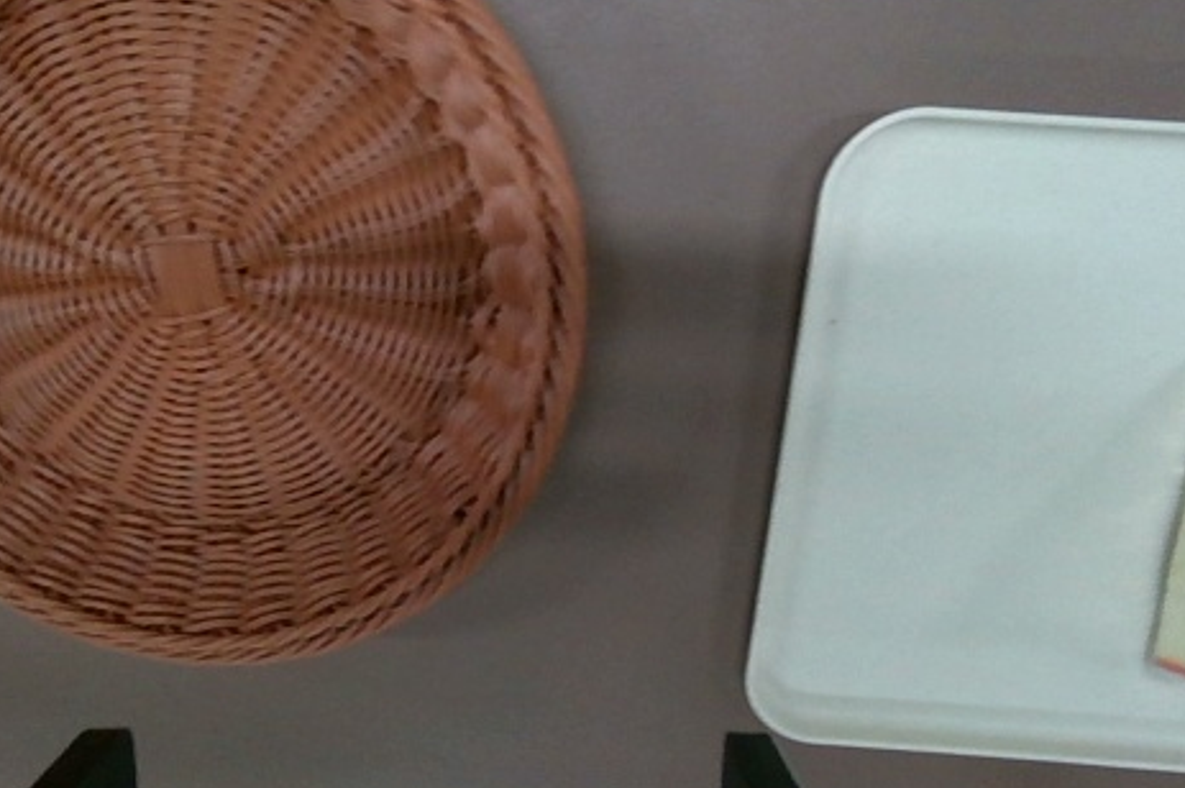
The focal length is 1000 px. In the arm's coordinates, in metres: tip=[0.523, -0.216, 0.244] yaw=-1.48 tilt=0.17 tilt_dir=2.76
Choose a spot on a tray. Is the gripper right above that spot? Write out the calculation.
Tray: at (968, 438)
Spot straight below the gripper: (515, 402)
Gap right in the image: about 0.175 m
Gap up in the image: about -0.028 m
Image right, in the arm's axes = (cos(yaw), sin(yaw)) = (cos(-1.48), sin(-1.48)) = (0.091, -0.996)
Image up, in the arm's axes = (-sin(yaw), cos(yaw)) = (0.996, 0.091)
Move = gap right * image right + gap up * image up = 0.175 * (0.091, -0.996) + (-0.028) * (0.996, 0.091) = (-0.012, -0.177) m
Target = tip + move = (0.523, -0.216) + (-0.012, -0.177) = (0.511, -0.393) m
Length of the move = sqrt((-0.012)^2 + (-0.177)^2) = 0.177 m
Lined up (within 0.02 m)? 0.177 >= 0.02, so no
